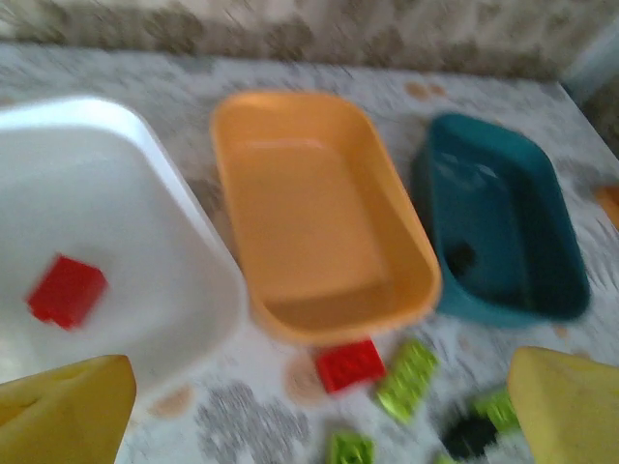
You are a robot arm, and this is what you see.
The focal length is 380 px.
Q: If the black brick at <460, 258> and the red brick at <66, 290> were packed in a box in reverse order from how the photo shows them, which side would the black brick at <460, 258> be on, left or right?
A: Left.
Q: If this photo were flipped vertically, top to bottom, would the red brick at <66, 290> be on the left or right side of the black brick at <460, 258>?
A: Left.
